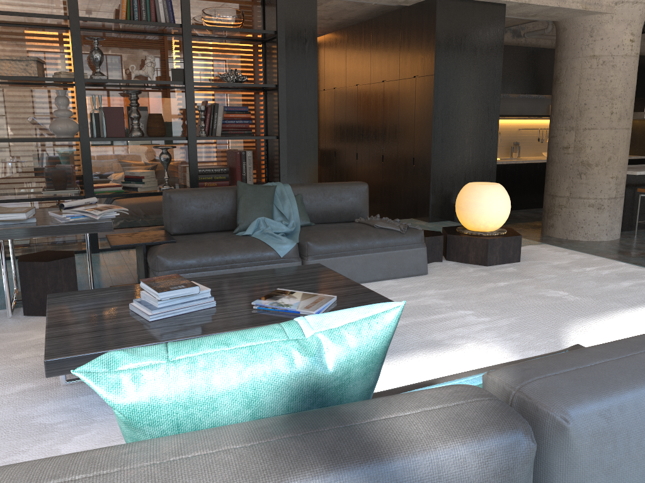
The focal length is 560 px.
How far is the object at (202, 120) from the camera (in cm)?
552.5
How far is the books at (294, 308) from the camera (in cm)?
261.1
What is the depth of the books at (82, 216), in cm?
355.8
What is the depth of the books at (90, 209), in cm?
358.6
